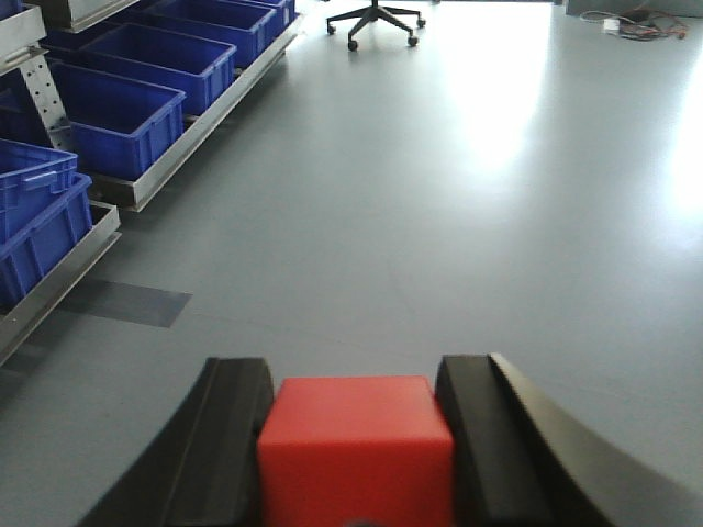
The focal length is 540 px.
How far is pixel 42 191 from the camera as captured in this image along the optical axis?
125.6 centimetres

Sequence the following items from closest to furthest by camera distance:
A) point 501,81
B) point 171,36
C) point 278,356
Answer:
point 278,356 < point 171,36 < point 501,81

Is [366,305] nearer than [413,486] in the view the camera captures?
No

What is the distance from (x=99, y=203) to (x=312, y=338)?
2.358 feet

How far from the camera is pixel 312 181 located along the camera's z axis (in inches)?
80.19

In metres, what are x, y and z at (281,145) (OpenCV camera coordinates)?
(-0.297, -0.423, 2.275)

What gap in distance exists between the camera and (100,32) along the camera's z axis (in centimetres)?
212.5

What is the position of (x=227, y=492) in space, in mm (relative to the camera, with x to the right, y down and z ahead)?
(-18, 36, 80)

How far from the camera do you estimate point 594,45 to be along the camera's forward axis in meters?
3.043

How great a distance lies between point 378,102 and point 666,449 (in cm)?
188.8

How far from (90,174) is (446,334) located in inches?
44.96

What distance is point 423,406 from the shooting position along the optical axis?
4.10 inches

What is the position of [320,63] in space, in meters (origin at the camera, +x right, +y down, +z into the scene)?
(-0.180, -1.019, 3.021)

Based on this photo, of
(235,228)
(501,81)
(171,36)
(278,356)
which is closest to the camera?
(278,356)

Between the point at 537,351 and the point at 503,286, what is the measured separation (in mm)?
243

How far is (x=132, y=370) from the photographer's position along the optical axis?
135.8cm

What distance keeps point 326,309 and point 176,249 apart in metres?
0.572

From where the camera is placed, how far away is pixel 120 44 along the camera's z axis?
2120 mm

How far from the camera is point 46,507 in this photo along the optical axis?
109.1cm

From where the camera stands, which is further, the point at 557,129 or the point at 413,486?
the point at 557,129

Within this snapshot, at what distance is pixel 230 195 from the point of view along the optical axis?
1.977 meters

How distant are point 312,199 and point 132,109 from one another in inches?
26.52

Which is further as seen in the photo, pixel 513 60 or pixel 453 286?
pixel 513 60
